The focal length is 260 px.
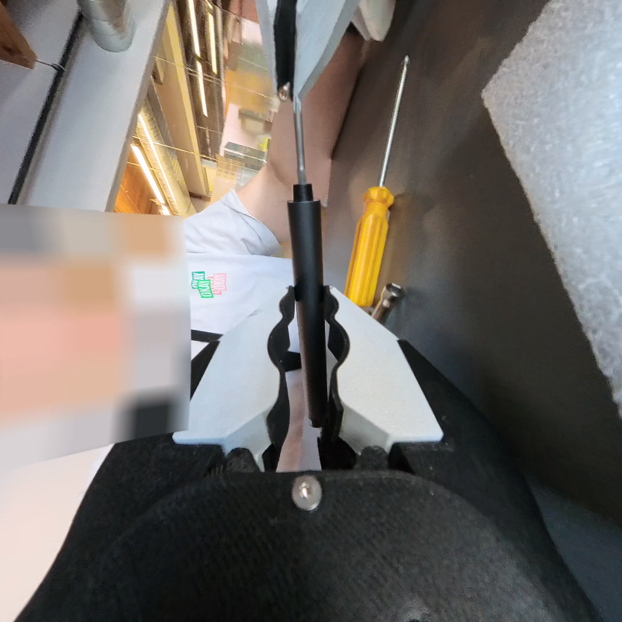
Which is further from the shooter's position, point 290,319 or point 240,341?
point 290,319

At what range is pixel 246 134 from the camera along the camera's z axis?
2.63m

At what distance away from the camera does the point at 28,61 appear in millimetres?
2041

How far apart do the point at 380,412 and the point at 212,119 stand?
4.69 meters

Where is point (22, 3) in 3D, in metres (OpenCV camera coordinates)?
(-2.363, -2.522, 2.140)

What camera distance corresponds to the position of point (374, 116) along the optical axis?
0.20 metres

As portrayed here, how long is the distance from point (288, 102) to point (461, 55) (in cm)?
22.8

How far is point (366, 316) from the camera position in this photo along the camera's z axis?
10.7 cm

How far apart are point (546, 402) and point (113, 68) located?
11.645 ft

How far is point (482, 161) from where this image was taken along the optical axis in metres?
0.09

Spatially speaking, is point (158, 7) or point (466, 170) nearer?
point (466, 170)

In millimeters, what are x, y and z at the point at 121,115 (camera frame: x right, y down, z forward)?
(-1616, -1668, 2231)

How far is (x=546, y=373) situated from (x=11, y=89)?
138.77 inches

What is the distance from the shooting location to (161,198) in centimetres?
413.0

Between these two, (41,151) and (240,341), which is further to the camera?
(41,151)

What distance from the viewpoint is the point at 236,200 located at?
365 mm

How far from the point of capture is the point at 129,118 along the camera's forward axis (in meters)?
2.25
